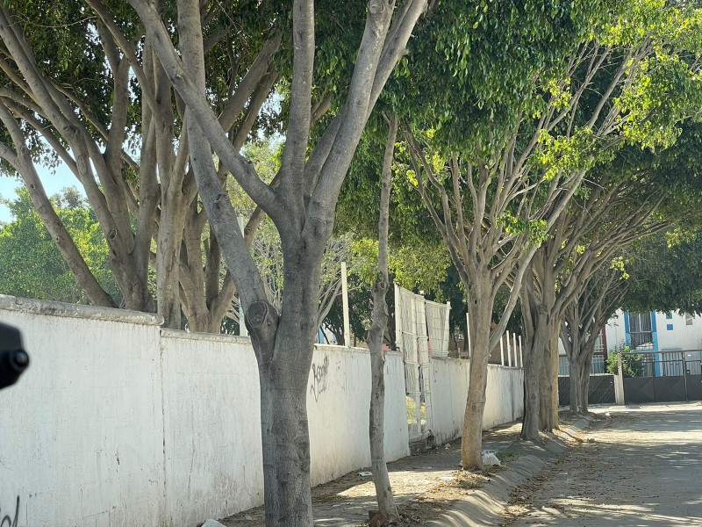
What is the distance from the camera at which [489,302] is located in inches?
627

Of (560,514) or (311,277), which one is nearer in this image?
(311,277)

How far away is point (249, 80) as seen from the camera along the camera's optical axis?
12.6m

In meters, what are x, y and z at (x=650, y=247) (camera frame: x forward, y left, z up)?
(32.31, -10.43, 0.57)

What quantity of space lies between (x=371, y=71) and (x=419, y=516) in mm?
4683

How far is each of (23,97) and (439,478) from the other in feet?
27.0

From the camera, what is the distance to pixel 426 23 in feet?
35.4

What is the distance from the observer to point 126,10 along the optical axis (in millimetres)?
11852

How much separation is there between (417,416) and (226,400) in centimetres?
955

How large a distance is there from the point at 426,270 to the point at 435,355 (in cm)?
349

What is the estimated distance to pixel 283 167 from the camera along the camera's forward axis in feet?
25.1

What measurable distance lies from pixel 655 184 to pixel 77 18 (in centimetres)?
1338

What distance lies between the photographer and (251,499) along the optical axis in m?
10.7

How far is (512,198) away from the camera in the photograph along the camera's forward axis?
53.6ft

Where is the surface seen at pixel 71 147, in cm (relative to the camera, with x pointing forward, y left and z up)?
(1237, 372, 154)

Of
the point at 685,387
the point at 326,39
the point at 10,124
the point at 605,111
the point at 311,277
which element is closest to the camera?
the point at 311,277

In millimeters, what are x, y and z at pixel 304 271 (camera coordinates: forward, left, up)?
(7438, 369, -67)

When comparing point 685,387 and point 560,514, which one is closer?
point 560,514

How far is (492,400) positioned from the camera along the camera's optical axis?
102 feet

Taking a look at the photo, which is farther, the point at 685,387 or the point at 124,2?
the point at 685,387

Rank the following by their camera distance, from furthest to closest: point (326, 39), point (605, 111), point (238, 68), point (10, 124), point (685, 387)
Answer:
point (685, 387)
point (605, 111)
point (238, 68)
point (10, 124)
point (326, 39)

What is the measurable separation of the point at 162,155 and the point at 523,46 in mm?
4797

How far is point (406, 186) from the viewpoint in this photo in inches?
731
